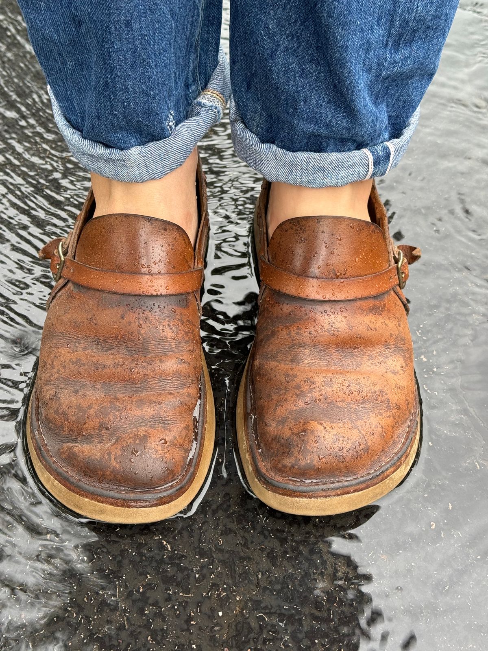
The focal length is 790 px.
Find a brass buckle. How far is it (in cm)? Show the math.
Location: (60, 262)
Endpoints: (57, 282), (62, 240)
Size in pixels = sqrt((62 - 57)^2 + (282 - 240)^2) = 42 px
True size ≈ 2.6 cm
Distance from the camera = focal length * true size / size in pixels = 790 * 2.6 / 42 = 48.9 cm
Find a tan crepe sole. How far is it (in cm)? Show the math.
Location: (133, 512)
Endpoints: (64, 505), (213, 451)
Size in pixels = sqrt((213 - 64)^2 + (505 - 451)^2) = 158 px
True size ≈ 8.8 cm
Distance from the camera = focal length * true size / size in pixels = 790 * 8.8 / 158 = 44.0 cm
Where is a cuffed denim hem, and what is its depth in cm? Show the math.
Location: (317, 162)
Endpoints: (236, 153), (399, 161)
Size in pixels = sqrt((399 - 236)^2 + (161 - 153)^2) = 163 px
True size ≈ 9.4 cm
Distance from the camera = focal length * true size / size in pixels = 790 * 9.4 / 163 = 45.6 cm
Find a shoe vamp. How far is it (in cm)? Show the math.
Location: (120, 386)
Endpoints: (116, 294), (123, 486)
Size in pixels = sqrt((123 - 116)^2 + (486 - 294)^2) = 192 px
True size ≈ 11.0 cm
Distance from the camera = focal length * true size / size in pixels = 790 * 11.0 / 192 = 45.3 cm
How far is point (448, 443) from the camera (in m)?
0.494
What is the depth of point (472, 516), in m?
0.463
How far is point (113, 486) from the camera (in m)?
0.428
